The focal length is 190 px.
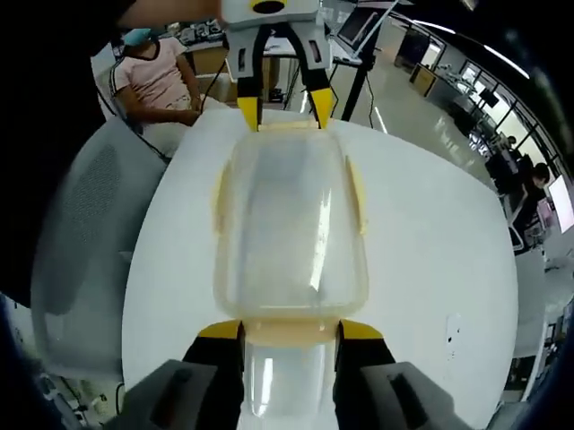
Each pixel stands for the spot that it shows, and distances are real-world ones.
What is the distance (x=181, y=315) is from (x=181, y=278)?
0.054m

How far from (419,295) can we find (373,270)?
0.107 m

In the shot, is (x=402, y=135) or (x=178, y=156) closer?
(x=178, y=156)

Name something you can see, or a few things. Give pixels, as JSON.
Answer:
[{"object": "black stand leg", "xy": [362, 74]}]

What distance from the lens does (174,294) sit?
0.222 m

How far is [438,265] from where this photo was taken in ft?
0.906

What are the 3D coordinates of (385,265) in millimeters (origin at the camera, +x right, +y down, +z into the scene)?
(154, 57, 268)

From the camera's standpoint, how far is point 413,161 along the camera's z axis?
381 millimetres

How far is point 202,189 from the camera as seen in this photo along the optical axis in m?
0.291

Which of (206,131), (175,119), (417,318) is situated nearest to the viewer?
(417,318)

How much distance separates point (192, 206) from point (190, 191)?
0.106 feet

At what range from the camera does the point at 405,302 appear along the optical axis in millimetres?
246

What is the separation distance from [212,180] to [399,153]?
0.431m

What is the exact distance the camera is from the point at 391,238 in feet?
0.943

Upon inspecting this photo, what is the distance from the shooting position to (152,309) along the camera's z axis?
0.208 metres

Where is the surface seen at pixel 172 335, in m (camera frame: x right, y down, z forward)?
(-0.162, 0.149, 0.198)

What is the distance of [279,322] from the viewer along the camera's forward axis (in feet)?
0.354

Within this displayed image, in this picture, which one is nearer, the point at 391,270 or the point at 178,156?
the point at 391,270
